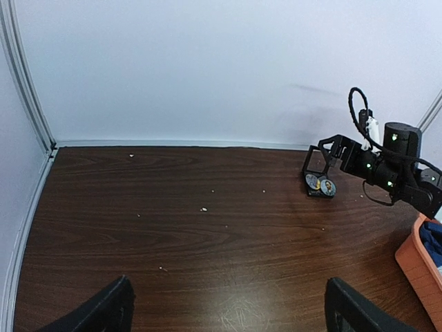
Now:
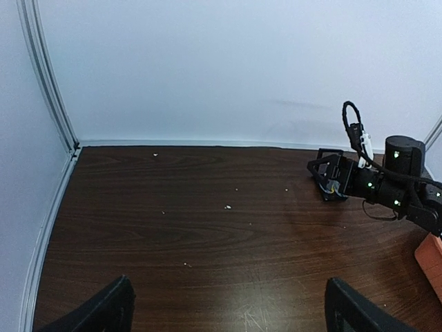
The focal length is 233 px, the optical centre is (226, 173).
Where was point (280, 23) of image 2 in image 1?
[259, 22]
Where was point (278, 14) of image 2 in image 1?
[258, 12]
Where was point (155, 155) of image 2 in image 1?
[131, 156]
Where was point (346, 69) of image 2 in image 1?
[327, 69]
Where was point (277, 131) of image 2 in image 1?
[256, 130]
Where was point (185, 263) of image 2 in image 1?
[160, 267]
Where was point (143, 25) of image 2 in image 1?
[119, 23]
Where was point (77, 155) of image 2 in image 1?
[53, 156]
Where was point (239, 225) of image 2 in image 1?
[215, 227]
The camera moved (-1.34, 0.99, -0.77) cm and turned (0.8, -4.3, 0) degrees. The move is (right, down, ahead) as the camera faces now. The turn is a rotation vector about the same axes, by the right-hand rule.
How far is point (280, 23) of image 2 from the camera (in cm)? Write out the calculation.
Match in image 1: (259, 22)
Lens distortion: too large to triangulate
Estimated depth ≈ 38.9 cm
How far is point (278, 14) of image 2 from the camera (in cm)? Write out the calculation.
Match in image 1: (258, 12)
Lens distortion: too large to triangulate
Estimated depth ≈ 37.3 cm
